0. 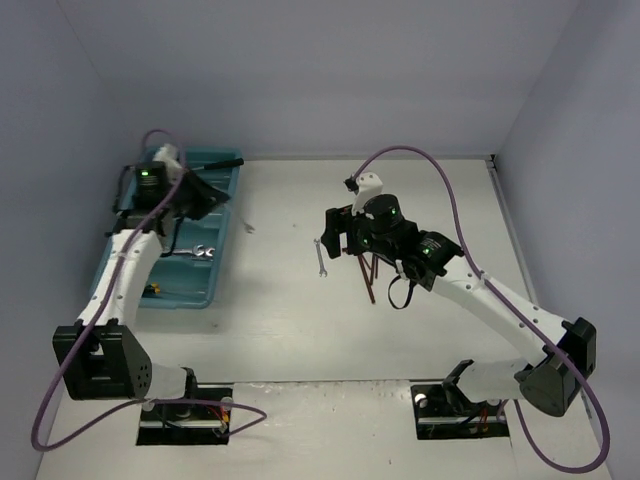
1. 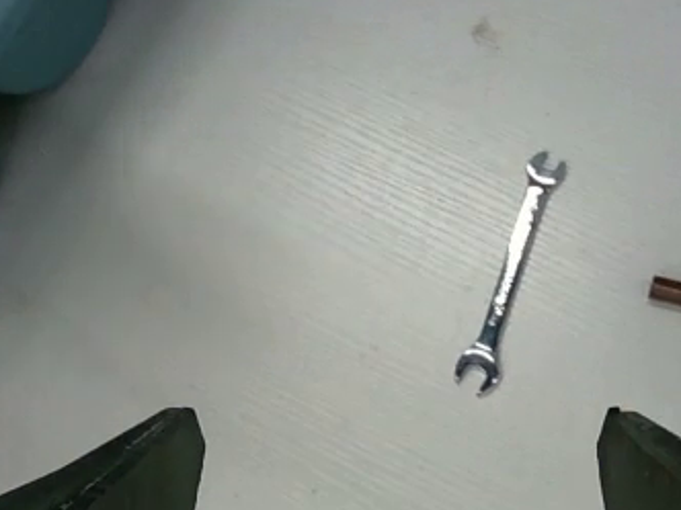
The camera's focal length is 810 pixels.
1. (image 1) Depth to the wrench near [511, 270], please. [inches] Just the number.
15.0
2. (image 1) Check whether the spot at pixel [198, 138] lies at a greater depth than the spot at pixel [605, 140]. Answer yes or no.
yes
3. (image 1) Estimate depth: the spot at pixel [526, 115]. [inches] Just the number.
15.8
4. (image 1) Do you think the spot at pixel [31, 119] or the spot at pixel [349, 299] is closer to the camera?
spot at pixel [349, 299]
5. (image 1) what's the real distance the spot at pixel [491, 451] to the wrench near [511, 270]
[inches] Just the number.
3.4
